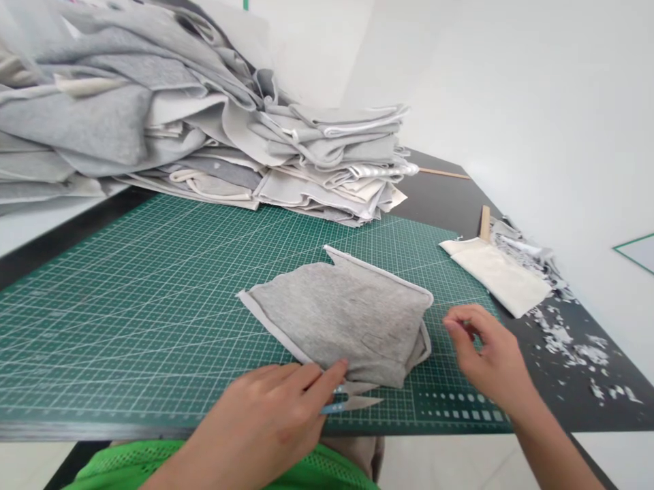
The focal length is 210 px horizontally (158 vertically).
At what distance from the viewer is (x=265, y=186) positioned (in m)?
0.374

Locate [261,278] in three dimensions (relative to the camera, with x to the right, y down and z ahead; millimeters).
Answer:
(-86, 60, 293)

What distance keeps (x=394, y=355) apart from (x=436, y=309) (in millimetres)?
129

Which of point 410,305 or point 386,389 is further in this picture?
point 410,305

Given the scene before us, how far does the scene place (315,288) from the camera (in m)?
0.297

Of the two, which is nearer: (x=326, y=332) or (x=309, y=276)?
(x=326, y=332)

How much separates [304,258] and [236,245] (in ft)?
0.332

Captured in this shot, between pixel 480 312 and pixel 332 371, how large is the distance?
0.187m

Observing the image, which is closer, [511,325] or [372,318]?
[372,318]

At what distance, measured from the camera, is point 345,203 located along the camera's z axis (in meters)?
0.367

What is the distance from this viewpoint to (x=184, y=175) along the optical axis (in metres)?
0.352

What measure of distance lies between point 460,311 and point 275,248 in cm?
27.7

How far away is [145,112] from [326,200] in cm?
26.4

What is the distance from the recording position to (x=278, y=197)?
0.376 metres

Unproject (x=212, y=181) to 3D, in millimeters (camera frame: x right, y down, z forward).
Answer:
(-182, -136, 356)

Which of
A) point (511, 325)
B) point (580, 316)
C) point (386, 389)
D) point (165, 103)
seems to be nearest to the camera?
point (386, 389)

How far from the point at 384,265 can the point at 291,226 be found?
0.189m

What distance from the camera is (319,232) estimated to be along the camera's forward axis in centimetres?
38.5

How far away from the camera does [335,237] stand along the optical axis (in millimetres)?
383

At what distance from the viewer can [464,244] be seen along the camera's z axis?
0.446 metres

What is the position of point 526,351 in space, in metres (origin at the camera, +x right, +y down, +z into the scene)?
(0.322, 0.229, 0.308)

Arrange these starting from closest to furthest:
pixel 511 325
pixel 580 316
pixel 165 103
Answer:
pixel 165 103, pixel 511 325, pixel 580 316

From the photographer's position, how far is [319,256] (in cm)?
34.2
